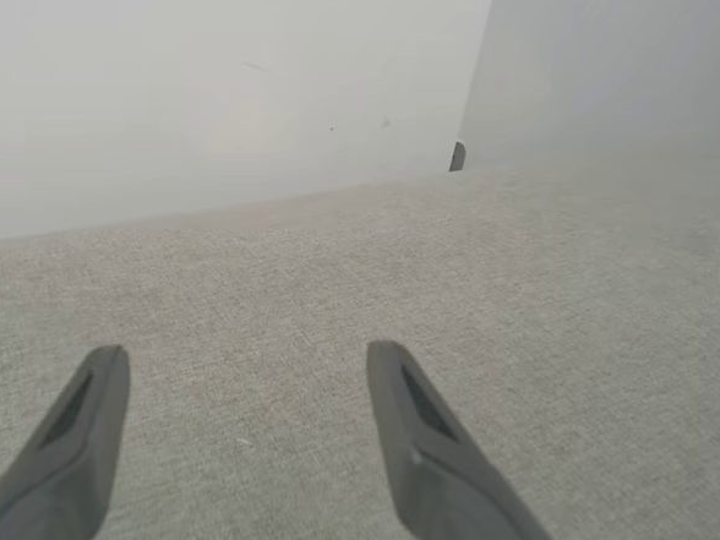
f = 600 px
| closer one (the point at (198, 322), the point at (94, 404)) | The point at (94, 404) |
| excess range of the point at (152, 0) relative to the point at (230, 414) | 25.5 centimeters |
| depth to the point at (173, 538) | 16.1 centimeters |
